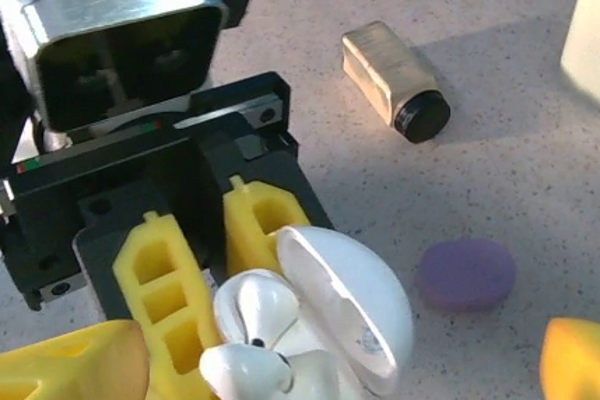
[INFO] TCP lateral offset to the white charging case at (354, 329): 0.3 centimeters right
